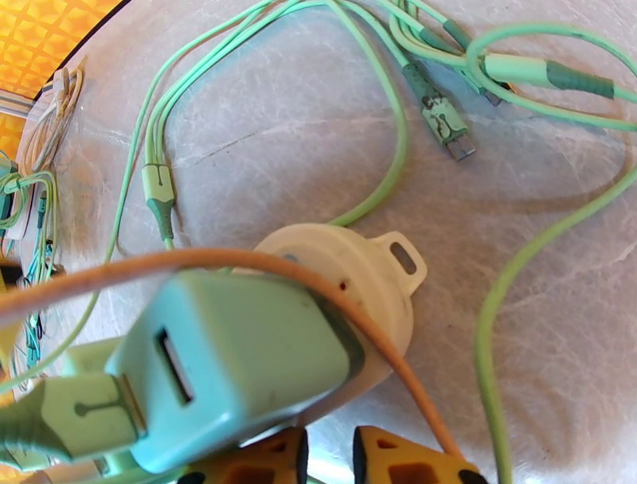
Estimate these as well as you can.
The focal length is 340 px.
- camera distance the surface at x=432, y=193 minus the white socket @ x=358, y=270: 0.021 meters
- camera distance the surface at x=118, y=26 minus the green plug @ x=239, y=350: 0.169 meters
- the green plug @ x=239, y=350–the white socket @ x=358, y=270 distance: 0.041 meters
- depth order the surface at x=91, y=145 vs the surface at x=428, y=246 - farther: the surface at x=91, y=145
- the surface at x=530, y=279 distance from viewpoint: 0.090 meters
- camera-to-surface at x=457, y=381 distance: 0.097 meters
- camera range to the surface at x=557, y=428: 0.081 meters
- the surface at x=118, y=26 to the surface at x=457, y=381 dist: 0.403 meters
